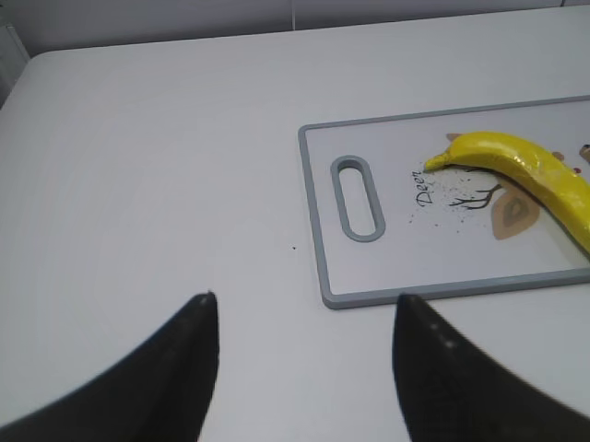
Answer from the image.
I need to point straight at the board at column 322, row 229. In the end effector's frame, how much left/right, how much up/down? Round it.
It's 2 centimetres right and 10 centimetres down.

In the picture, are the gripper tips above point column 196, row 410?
Yes.

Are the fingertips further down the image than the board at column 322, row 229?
Yes.

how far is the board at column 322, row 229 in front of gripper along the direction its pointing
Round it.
29 centimetres forward.

